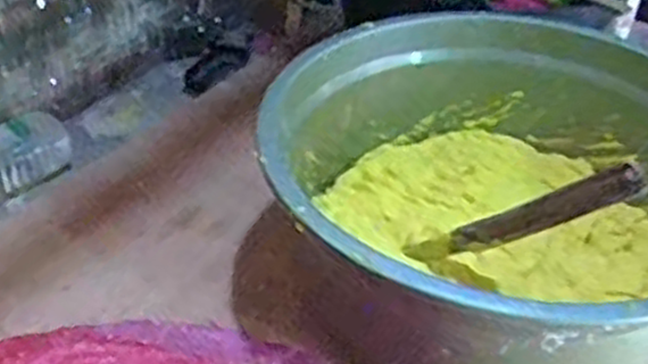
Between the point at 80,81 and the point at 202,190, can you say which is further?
the point at 80,81

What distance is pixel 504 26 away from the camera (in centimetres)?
89.5

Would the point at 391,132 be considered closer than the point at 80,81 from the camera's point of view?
Yes

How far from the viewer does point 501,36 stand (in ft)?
2.960

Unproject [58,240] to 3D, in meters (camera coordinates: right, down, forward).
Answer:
(-0.258, 0.057, 0.844)

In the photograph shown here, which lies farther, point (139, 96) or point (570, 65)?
point (139, 96)

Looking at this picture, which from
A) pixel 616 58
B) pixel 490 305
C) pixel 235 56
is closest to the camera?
pixel 490 305

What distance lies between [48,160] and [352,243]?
1.784ft

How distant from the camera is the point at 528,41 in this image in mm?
901

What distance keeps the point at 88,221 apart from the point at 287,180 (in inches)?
12.12

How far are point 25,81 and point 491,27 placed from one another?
0.558 m

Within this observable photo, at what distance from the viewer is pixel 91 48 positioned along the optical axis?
1.127 m

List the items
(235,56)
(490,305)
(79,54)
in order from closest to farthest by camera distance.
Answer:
(490,305) → (79,54) → (235,56)

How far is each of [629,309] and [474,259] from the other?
0.191 meters

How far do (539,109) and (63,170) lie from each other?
1.823ft

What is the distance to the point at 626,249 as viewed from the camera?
0.805 metres

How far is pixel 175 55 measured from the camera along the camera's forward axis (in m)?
1.284

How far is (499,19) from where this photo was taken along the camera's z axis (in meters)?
0.895

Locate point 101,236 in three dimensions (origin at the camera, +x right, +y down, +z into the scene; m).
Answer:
(-0.220, 0.053, 0.860)

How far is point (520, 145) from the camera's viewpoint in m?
0.936

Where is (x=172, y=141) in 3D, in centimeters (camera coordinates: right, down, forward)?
(-17.7, -4.7, 101.6)

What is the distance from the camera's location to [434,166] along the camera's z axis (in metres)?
0.884

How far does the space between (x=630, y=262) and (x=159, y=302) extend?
0.428 metres
